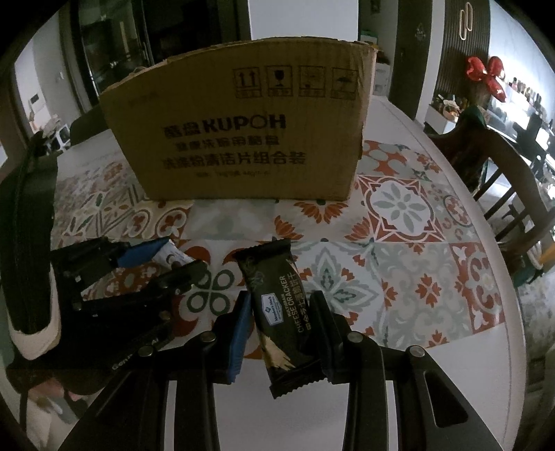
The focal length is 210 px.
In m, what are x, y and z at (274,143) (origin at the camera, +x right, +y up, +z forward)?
(-0.005, 0.074, 0.155)

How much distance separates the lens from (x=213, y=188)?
0.20 metres

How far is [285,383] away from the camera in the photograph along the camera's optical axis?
90 millimetres

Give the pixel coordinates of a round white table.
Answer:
(468, 364)

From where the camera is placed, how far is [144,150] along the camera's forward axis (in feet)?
0.52

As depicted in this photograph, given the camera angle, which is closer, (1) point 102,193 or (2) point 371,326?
(2) point 371,326

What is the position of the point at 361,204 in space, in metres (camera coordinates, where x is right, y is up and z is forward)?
(0.082, 0.035, 0.205)

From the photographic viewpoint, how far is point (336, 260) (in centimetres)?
17.1

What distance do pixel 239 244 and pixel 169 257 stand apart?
63 millimetres

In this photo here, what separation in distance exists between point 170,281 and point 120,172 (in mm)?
298

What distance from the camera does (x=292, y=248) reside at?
0.18 m

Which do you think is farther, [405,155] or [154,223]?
[405,155]

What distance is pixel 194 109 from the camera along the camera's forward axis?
129mm

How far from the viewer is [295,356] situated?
9.7 centimetres

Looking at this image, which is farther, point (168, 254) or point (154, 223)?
point (154, 223)

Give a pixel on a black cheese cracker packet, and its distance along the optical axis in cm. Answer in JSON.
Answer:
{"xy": [278, 309], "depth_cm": 10.9}

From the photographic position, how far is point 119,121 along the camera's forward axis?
0.425 feet

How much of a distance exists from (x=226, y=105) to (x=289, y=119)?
1.85 inches

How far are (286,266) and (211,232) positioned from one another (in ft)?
0.34

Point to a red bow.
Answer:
(486, 71)

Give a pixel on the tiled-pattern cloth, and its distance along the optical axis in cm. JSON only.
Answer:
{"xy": [399, 222], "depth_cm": 19.0}
